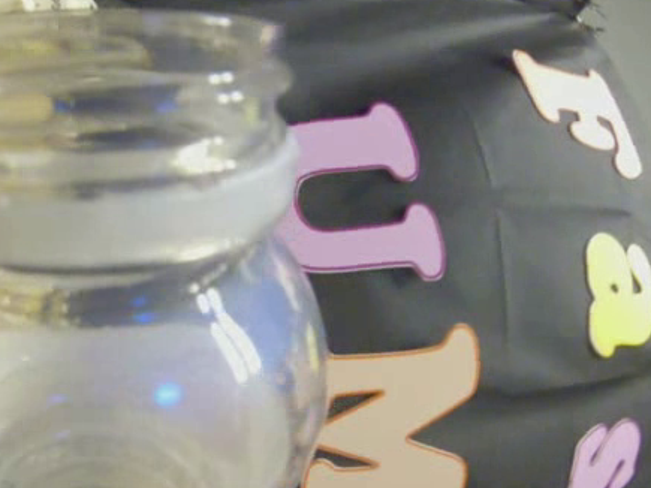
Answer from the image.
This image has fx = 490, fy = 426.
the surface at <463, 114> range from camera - 86.5 centimeters
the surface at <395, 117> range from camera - 84.9 centimeters
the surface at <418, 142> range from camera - 84.0 centimeters
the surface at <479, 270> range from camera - 78.9 centimeters
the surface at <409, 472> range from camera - 69.4 centimeters
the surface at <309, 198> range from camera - 79.2 centimeters
